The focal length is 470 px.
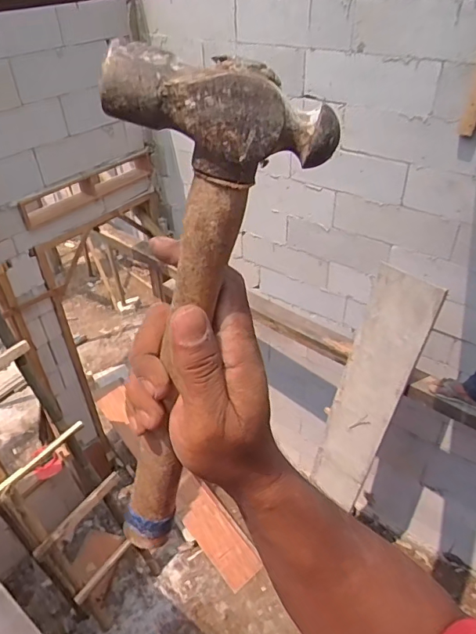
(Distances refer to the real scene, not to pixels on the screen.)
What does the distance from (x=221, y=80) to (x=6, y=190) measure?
261.8cm

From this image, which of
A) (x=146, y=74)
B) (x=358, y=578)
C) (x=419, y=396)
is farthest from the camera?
(x=419, y=396)

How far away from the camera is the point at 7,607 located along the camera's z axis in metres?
1.49

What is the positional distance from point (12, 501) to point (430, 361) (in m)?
2.38

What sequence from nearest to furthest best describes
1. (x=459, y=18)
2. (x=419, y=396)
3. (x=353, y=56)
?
(x=459, y=18) → (x=353, y=56) → (x=419, y=396)

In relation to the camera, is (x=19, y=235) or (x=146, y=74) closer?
(x=146, y=74)

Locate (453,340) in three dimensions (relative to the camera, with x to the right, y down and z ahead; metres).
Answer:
(1.145, 0.123, 2.475)

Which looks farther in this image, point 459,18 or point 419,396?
point 419,396

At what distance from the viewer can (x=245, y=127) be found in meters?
0.19

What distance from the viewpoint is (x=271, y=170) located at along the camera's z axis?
2613 mm

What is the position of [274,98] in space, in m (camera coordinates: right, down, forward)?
(0.014, -0.086, 0.183)

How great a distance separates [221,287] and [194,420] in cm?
7.2

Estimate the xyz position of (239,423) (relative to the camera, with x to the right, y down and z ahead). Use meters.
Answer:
(0.001, 0.058, 0.253)

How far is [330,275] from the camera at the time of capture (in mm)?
2809

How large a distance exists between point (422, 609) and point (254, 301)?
2422 millimetres

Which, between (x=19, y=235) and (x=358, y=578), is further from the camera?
(x=19, y=235)

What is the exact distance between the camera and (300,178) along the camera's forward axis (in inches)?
101.72

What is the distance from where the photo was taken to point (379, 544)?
358 millimetres

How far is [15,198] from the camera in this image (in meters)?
2.49

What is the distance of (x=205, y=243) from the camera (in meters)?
0.22

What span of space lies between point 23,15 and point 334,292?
2145 mm

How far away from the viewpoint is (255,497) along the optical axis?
29.1 centimetres

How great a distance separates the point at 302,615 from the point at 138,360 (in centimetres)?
23.5
